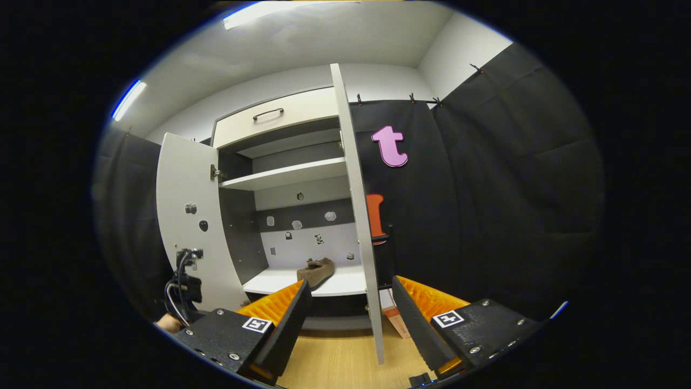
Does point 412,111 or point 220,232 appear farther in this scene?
point 412,111

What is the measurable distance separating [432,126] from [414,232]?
0.764 meters

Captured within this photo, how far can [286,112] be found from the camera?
1.610 ft

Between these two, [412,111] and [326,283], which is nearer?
[326,283]

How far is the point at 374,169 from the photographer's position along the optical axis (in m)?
0.883

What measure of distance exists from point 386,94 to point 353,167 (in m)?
1.783

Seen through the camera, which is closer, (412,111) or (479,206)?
(479,206)

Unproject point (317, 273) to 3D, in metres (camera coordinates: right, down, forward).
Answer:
(-0.102, 0.293, 0.537)

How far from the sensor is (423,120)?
0.943m

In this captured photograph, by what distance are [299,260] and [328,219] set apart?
0.875ft

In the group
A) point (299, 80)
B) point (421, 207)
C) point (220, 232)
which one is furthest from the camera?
point (299, 80)

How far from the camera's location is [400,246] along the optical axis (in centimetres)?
82.5

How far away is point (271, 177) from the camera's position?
56.0cm

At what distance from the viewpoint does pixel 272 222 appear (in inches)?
29.61

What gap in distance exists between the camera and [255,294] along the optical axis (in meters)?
0.539

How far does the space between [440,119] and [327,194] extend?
97.7 cm

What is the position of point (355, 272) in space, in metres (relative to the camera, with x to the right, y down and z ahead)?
(0.035, 0.333, 0.627)

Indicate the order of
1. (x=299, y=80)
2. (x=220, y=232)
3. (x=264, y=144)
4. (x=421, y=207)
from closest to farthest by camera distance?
1. (x=220, y=232)
2. (x=264, y=144)
3. (x=421, y=207)
4. (x=299, y=80)

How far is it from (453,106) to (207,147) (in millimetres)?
1363

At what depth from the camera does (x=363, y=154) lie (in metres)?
0.894

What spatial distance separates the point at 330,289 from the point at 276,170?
47.4 cm

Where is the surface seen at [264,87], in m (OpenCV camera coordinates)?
(-0.780, -1.197, 1.168)

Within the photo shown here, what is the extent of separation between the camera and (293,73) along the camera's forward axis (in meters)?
1.215
